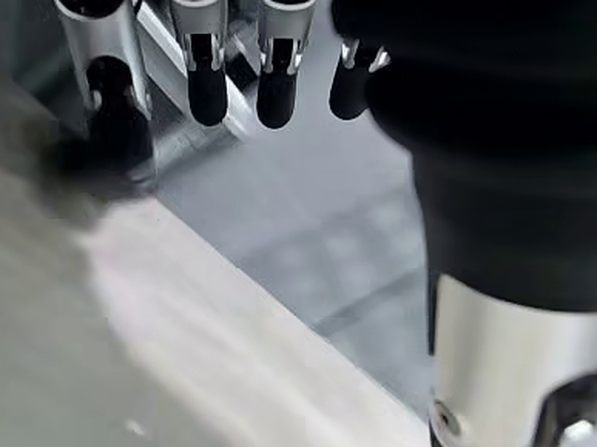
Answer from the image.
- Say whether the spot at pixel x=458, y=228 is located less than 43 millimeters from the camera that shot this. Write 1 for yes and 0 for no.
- 0
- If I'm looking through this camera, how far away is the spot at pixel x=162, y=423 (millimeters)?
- 139 millimeters
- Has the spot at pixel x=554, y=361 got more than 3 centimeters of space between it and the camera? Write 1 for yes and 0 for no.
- 1
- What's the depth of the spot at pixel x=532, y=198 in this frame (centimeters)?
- 6.3 centimeters
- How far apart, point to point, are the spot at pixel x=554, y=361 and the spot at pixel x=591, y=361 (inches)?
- 0.2 inches
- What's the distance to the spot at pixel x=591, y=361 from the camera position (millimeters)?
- 80 millimeters
